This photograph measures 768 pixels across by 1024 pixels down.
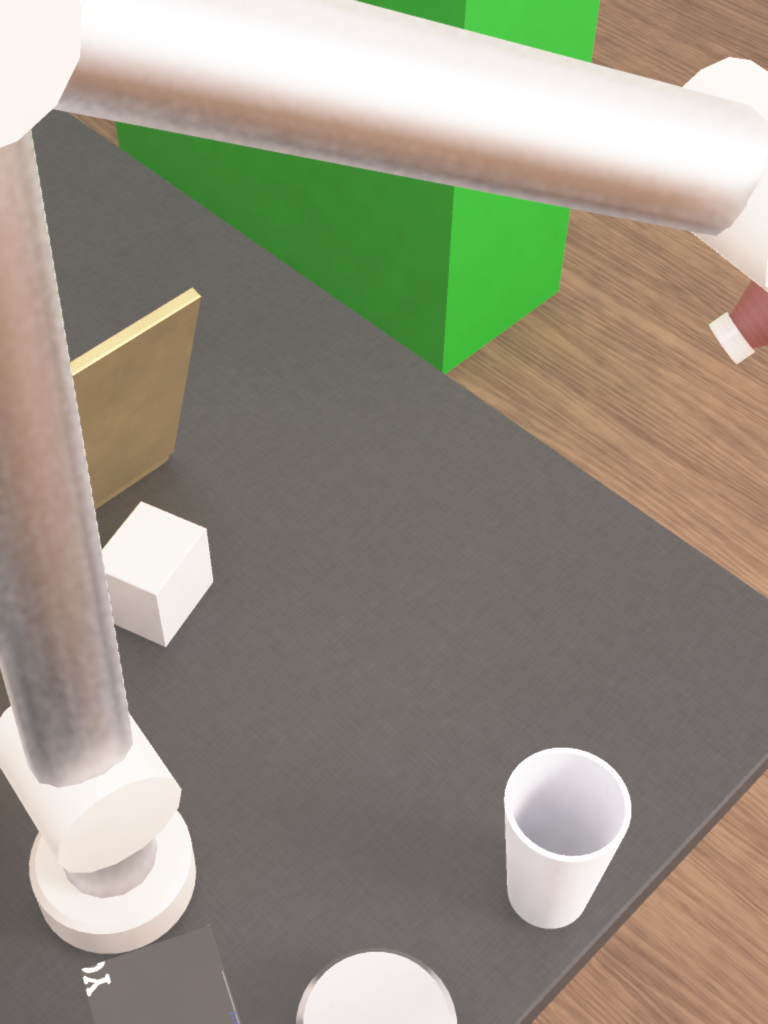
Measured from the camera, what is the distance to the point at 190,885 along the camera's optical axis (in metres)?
0.823

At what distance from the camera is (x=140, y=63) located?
426 mm

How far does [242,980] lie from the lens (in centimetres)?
80.4

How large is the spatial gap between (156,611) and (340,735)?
0.461ft

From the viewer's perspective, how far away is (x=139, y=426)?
0.961m

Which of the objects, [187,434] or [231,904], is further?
[187,434]

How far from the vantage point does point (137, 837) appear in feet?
2.429

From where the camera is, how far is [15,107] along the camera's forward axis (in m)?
0.413

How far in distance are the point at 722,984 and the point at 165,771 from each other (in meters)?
0.921

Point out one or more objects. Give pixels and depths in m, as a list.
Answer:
- box [156, 572]: 0.910 m

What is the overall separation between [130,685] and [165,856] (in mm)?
145

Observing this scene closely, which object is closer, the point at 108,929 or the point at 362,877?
the point at 108,929

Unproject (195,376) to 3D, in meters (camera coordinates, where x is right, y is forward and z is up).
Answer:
(-0.144, 1.103, 0.104)

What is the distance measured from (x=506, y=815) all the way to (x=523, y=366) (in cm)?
130.5

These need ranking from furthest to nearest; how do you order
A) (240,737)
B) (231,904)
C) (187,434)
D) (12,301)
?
(187,434), (240,737), (231,904), (12,301)

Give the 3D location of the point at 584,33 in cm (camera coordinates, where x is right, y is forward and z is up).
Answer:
(24.4, 175.5, 58.2)

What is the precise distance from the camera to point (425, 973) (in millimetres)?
772

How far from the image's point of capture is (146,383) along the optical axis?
91.6 centimetres
